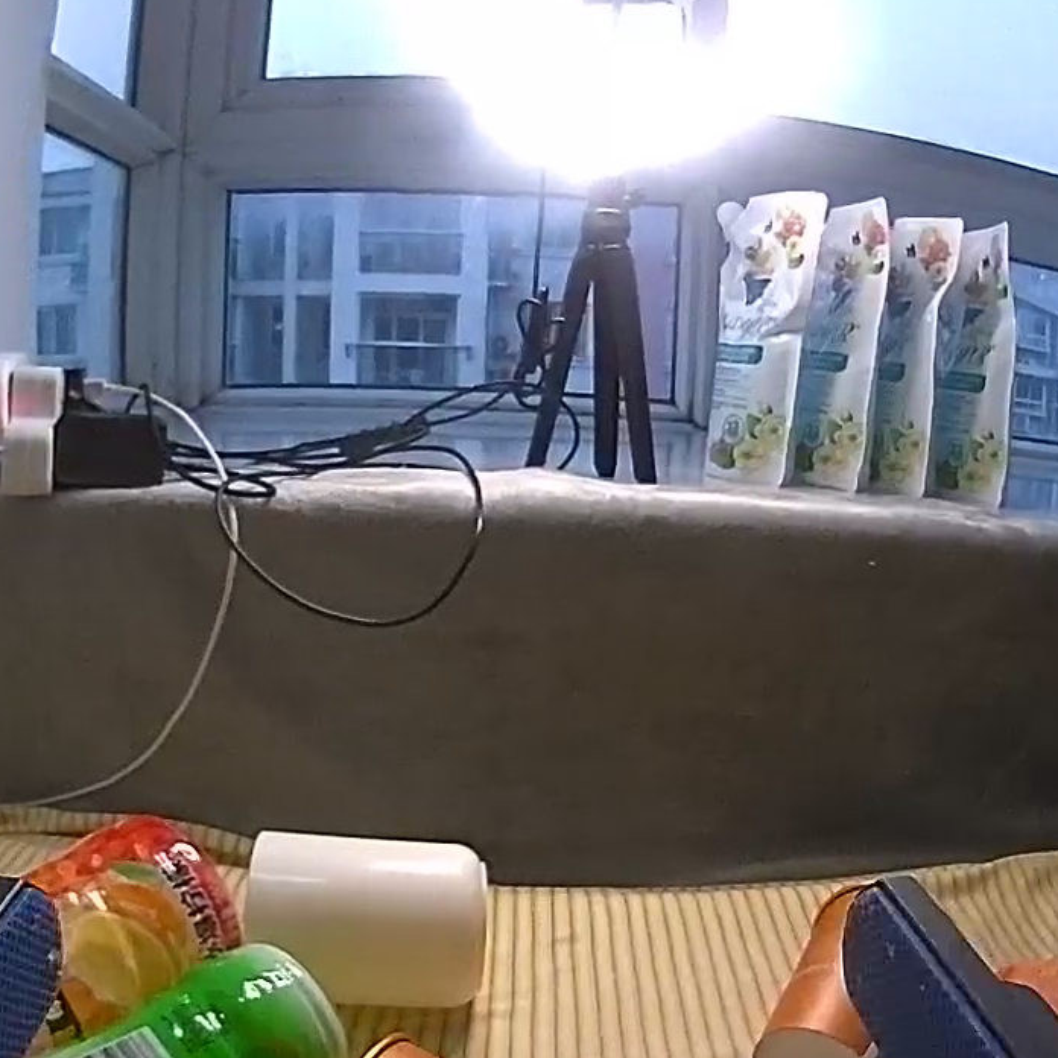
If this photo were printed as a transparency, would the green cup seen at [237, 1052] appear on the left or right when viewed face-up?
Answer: left
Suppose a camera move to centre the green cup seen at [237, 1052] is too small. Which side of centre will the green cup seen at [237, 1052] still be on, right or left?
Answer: left
